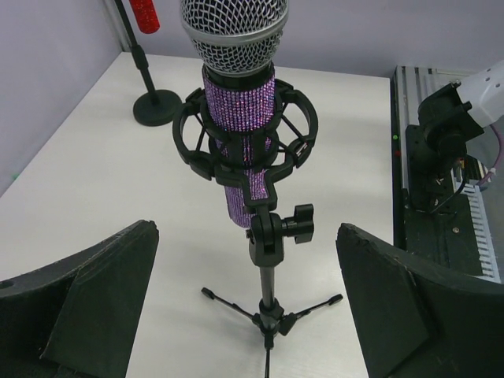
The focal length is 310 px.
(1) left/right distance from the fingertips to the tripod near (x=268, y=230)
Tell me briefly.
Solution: Measured left/right from the fingertips, the tripod near (x=268, y=230) sits 0.5 in right.
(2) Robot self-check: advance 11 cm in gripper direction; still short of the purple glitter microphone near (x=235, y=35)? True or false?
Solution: false
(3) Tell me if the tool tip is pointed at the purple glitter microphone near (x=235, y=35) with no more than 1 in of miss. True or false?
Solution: false
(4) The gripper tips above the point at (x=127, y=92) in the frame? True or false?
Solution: False.
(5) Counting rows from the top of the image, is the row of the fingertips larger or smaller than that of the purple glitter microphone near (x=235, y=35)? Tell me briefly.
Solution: The row number is larger for the fingertips.
